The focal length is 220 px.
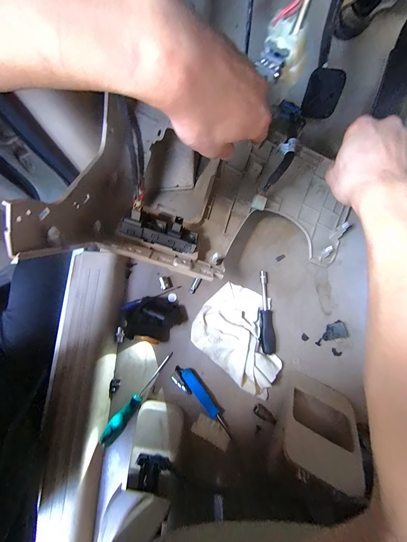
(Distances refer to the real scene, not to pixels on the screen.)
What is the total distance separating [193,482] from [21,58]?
0.65 m

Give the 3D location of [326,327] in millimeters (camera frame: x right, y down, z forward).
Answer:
(250, 115, 442)

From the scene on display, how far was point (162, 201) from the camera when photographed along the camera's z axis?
0.49 metres

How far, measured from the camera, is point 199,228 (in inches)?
15.18

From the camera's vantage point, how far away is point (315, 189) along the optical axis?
1.445 feet

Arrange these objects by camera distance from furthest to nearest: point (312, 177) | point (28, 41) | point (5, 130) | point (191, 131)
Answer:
point (312, 177), point (5, 130), point (191, 131), point (28, 41)

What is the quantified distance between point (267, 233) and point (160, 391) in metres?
0.39

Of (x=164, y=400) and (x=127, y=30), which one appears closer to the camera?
(x=127, y=30)

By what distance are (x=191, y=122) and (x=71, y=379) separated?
457 mm

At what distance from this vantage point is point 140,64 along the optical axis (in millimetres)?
125

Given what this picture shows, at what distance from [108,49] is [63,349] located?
462mm

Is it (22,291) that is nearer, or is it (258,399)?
(258,399)

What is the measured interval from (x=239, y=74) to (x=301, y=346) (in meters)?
0.44

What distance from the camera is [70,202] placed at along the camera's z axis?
0.865 ft

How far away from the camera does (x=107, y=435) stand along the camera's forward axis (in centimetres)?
38.9

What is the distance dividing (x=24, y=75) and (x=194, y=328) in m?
0.38

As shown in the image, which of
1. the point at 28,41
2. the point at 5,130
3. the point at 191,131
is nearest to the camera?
the point at 28,41

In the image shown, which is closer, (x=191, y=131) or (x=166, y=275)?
(x=191, y=131)

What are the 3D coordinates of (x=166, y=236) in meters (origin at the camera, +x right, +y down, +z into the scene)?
(-0.056, -0.052, 0.329)

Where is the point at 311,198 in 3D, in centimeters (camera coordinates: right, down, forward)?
(21.8, -14.7, 44.0)

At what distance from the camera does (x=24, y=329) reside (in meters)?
0.53

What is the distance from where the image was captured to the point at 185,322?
0.45m

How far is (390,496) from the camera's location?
0.12 metres
